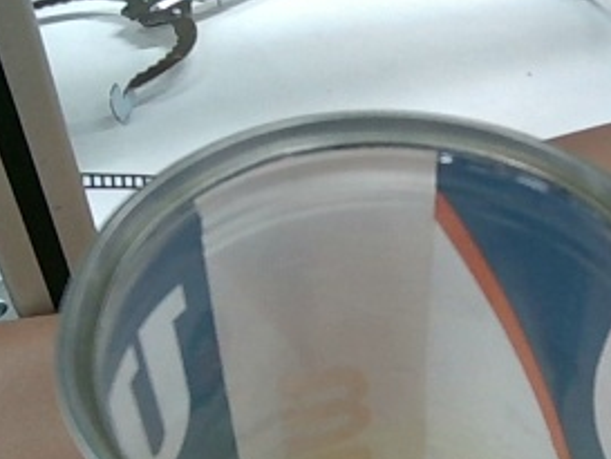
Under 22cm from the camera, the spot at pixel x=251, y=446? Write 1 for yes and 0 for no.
1
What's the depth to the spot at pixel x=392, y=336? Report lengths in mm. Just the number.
164
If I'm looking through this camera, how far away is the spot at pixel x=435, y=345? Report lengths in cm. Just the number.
16.3
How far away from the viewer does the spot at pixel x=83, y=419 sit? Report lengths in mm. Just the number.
110
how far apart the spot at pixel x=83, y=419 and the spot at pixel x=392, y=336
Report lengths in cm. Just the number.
6.9
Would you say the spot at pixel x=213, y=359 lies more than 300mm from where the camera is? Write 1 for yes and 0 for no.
0
